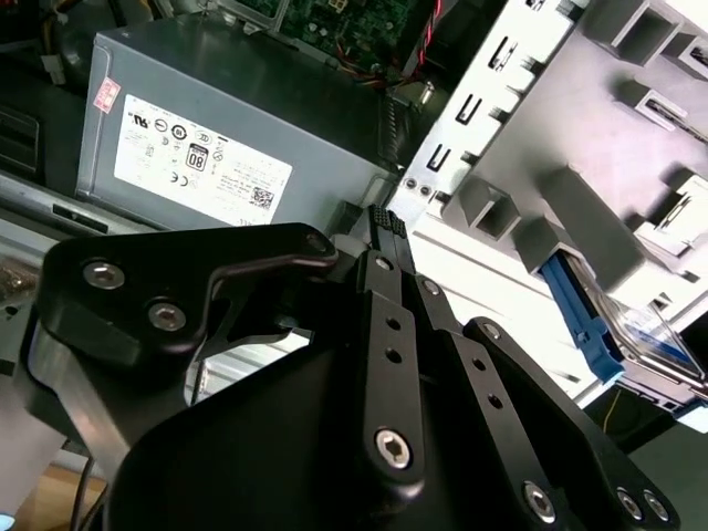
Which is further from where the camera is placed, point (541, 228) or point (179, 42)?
point (541, 228)

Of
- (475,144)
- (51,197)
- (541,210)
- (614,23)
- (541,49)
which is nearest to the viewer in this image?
(51,197)

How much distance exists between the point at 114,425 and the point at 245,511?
0.024 metres

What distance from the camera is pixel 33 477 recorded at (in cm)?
38.7

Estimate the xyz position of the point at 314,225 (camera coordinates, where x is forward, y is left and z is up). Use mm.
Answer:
(216, 19, 19)

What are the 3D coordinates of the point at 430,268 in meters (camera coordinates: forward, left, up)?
(0.418, -0.075, -0.005)

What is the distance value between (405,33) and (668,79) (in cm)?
20.9

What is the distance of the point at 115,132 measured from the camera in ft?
0.643

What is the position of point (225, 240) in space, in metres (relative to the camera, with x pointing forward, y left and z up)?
(0.098, 0.028, 0.005)

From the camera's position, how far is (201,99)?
0.611ft

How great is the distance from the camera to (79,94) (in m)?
0.328

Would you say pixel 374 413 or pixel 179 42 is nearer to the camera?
pixel 374 413

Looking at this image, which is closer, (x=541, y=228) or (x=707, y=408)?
(x=707, y=408)

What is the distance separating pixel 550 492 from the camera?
68mm

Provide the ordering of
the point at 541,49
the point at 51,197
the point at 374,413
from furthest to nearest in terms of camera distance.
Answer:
the point at 541,49 → the point at 51,197 → the point at 374,413

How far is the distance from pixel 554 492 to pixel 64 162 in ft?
0.940

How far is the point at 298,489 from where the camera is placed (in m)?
0.061

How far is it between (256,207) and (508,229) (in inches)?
8.24

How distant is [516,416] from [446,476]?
0.019 meters

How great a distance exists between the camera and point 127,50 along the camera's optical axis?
177mm

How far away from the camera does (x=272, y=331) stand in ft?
0.353

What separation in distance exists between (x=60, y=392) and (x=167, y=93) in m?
0.150

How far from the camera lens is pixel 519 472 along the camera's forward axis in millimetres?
69
